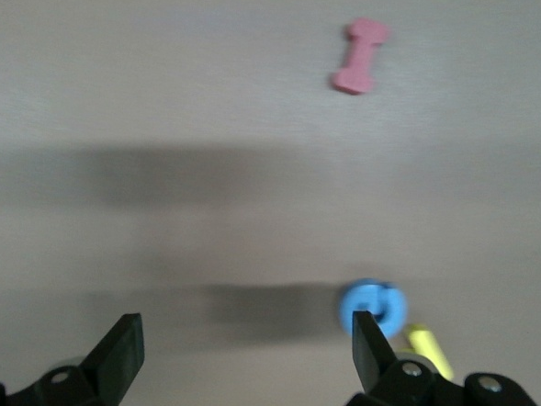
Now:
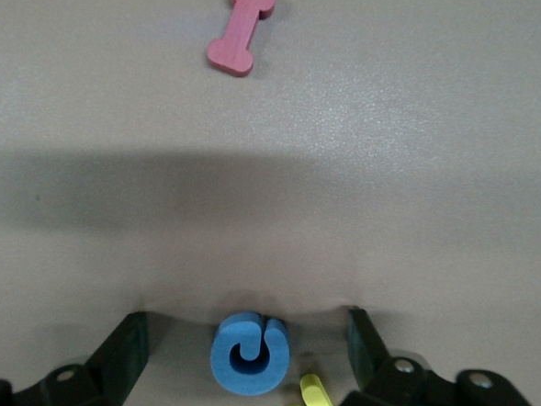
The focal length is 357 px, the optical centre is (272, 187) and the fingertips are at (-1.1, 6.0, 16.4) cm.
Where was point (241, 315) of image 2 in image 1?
[362, 281]
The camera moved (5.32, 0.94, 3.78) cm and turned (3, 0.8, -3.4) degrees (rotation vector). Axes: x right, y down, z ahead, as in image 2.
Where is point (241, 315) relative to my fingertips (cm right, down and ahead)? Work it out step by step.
Match in image 1: (362, 281)
Lens distortion: small
Corrected for the turn = (362, 281) rotated by (-3, -0.8, 3.4) degrees = (352, 306)
Shift in x = 352 - 241 = 111 px
Pixels from centre = 352 - 272 = 80 px
Depth = (focal length × move right - pixels from centre × move ahead) / shift = (357 × 5.32 - 80 × 3.78) / 111 = (1899.24 - 302.4) / 111 = 1596.84 / 111 = 14.4 cm
Right of the camera = (x - centre x) × depth / focal length = (241 - 272) × 14.4 / 357 = -1.3 cm
Down from the camera = (y - centre y) × depth / focal length = (315 - 187) × 14.4 / 357 = 5.2 cm
Offset = (right, down, depth) - fingertips = (-1.3, 5.2, 14.4) - (-1.1, 6.0, 16.4) = (-0.2, -0.8, -2.0) cm
Would closing now pinch that exact spot? maybe
